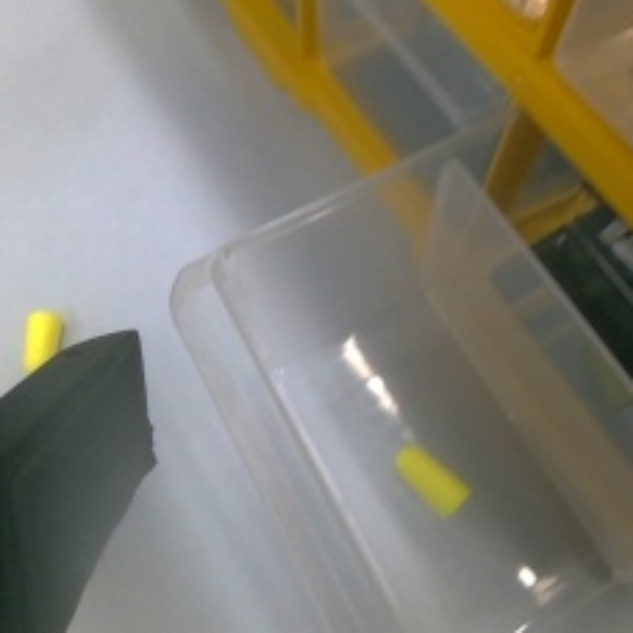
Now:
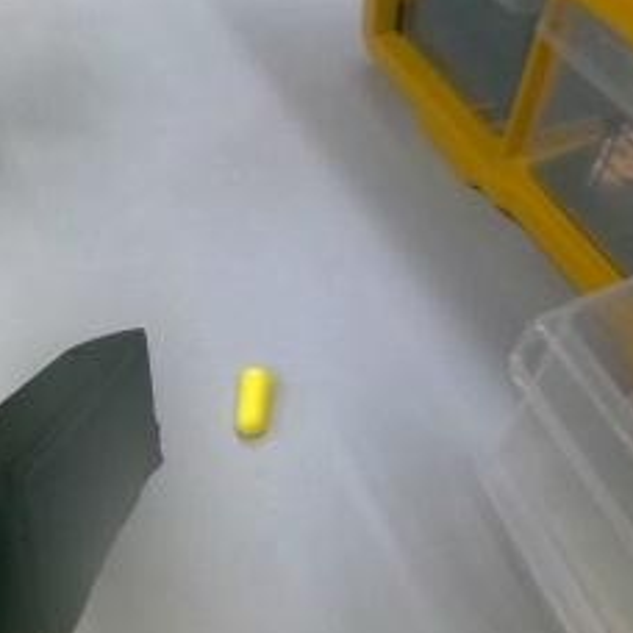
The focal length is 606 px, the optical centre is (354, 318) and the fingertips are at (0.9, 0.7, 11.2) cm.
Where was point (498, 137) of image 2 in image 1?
[296, 37]
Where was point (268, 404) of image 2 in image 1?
[56, 346]
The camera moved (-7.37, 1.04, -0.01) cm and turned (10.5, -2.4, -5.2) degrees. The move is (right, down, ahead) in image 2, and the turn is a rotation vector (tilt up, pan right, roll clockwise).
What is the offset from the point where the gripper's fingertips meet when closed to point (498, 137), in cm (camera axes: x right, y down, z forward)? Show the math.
Match in image 1: (296, 37)
Lens distortion: small
Without the rotation = (296, 37) rotated by (-10.5, 2.4, 5.2) degrees = (344, 160)
Parallax in x = 344 - 498 = -154 px
Pixels from centre = 344 - 354 = -10 px
Depth = (focal length * move right - pixels from centre * move ahead) / parallax = (606 * (-7.37) - (-10) * (-0.01)) / (-154) = (-4466.22 - 0.1) / (-154) = -4466.32 / (-154) = 29.0 cm
Right of the camera = (x - centre x) * depth / focal length = (498 - 354) * 29.0 / 606 = 6.9 cm
Down from the camera = (y - centre y) * depth / focal length = (137 - 318) * 29.0 / 606 = -8.7 cm
Offset = (right, down, depth) - fingertips = (6.9, -8.7, 29.0) - (0.9, 0.7, 11.2) = (6.0, -9.4, 17.8) cm
Between the fingers? no
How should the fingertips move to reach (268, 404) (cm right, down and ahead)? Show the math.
Match in image 1: (56, 346)
Lens distortion: small
Without the rotation = (56, 346) rotated by (-10.5, 2.4, 5.2) degrees = (75, 431)
Parallax in x = 75 - 268 = -193 px
Pixels from centre = 75 - 354 = -279 px
Depth = (focal length * move right - pixels from centre * move ahead) / parallax = (606 * (-7.37) - (-279) * (-0.01)) / (-193) = (-4466.22 - 2.79) / (-193) = -4469.01 / (-193) = 23.2 cm
Right of the camera = (x - centre x) * depth / focal length = (268 - 354) * 23.2 / 606 = -3.3 cm
Down from the camera = (y - centre y) * depth / focal length = (404 - 318) * 23.2 / 606 = 3.3 cm
Offset = (right, down, depth) - fingertips = (-3.3, 3.3, 23.2) - (0.9, 0.7, 11.2) = (-4.2, 2.6, 12.0) cm
Between the fingers? no
